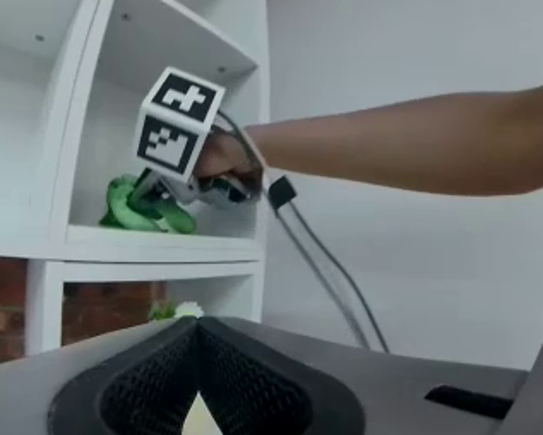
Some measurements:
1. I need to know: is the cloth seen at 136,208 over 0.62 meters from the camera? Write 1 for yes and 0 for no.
0
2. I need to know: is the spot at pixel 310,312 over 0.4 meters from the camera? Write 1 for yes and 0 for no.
1
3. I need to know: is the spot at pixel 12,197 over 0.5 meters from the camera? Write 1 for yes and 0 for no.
0
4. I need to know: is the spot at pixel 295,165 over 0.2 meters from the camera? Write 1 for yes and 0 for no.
1
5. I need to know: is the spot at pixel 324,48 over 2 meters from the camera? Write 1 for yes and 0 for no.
0
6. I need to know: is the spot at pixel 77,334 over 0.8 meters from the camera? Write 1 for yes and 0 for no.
0
